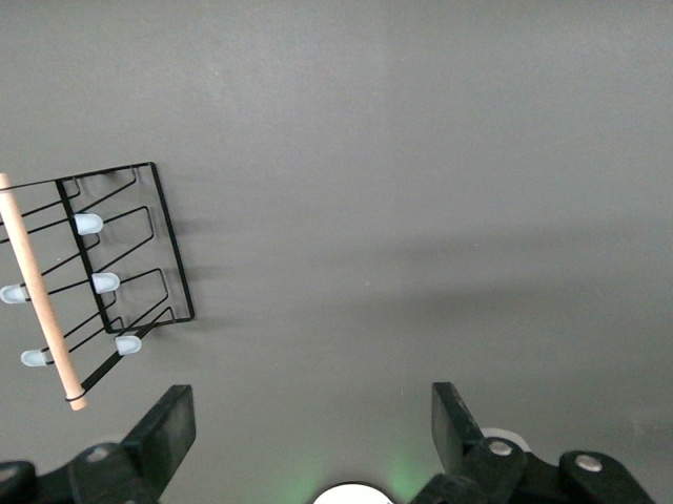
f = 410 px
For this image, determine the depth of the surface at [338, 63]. 49.6 cm.
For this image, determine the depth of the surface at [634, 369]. 60.2 cm.
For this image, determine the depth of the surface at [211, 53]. 49.5 cm.
